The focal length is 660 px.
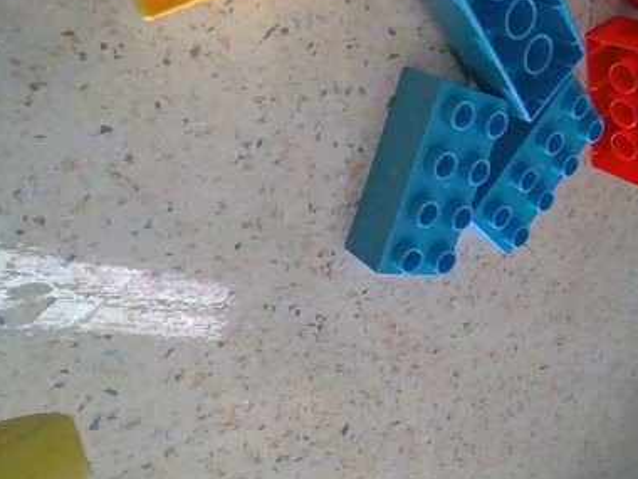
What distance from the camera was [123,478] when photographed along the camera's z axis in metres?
0.21

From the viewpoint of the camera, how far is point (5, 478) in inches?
3.29

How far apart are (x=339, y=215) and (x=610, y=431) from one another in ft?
0.99

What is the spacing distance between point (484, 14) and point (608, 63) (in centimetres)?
8.0

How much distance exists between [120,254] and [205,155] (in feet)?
0.11

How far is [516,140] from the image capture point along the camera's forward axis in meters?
0.22

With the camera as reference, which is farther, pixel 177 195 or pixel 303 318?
pixel 303 318

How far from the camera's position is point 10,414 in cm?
18.3

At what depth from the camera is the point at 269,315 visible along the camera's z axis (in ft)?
0.71

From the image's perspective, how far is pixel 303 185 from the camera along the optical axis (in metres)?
0.20

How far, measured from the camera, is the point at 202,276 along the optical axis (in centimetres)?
19.6

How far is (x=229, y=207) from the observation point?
19.0 centimetres

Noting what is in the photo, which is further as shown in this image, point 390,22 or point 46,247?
point 390,22

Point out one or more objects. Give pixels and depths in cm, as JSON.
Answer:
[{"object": "blue bricks", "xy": [430, 173], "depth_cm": 19.6}]

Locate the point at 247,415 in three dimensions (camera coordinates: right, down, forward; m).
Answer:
(-0.024, 0.060, 0.230)

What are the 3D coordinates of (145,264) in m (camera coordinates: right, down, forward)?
(-0.047, 0.007, 0.185)

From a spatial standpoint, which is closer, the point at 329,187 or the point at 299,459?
the point at 329,187

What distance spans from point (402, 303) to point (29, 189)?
0.450 ft
